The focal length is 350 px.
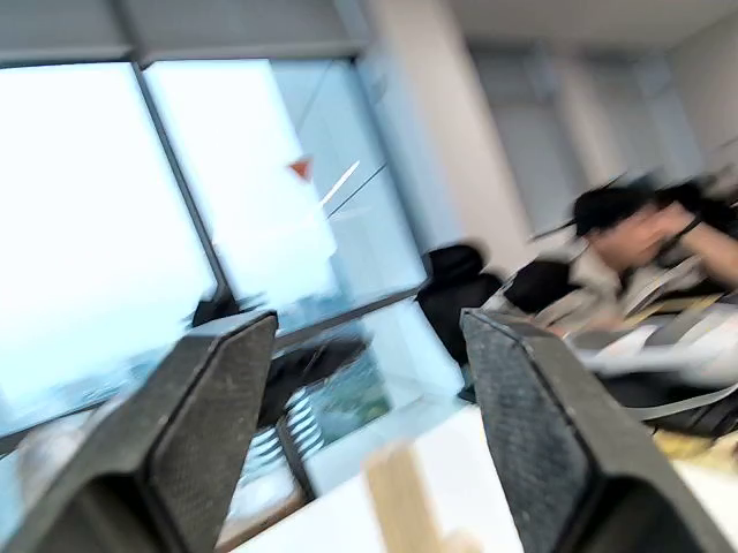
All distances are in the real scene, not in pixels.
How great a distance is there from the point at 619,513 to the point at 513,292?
1.097m

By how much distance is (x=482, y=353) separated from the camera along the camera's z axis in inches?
3.45

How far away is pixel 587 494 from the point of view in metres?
0.051

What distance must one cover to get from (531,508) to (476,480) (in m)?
0.540

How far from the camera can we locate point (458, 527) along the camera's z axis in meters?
0.458

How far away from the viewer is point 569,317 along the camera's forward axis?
1.027m

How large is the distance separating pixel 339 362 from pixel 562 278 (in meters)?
0.972

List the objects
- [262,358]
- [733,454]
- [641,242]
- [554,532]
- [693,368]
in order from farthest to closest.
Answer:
[641,242] > [693,368] > [733,454] > [262,358] > [554,532]

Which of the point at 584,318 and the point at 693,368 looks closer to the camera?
the point at 693,368

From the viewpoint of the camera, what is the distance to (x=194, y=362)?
0.067 metres

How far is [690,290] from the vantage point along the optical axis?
1.029m

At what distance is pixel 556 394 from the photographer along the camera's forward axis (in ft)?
0.196

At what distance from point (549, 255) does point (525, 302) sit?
6.66 inches

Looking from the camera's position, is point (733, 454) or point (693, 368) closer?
point (733, 454)

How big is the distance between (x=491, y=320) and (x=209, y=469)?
0.068 meters

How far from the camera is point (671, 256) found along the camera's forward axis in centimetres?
108.4

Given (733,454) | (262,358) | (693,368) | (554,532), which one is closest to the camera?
(554,532)

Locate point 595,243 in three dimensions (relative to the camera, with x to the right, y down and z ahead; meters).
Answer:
(0.669, -0.160, 1.036)

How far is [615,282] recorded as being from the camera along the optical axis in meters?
1.045

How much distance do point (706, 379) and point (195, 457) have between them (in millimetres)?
709

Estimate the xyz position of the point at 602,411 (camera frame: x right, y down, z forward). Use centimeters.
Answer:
(3.8, 1.8, 5.7)

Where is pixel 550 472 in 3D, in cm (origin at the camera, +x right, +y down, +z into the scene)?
(3.1, 3.0, 6.0)

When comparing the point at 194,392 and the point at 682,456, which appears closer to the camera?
the point at 194,392
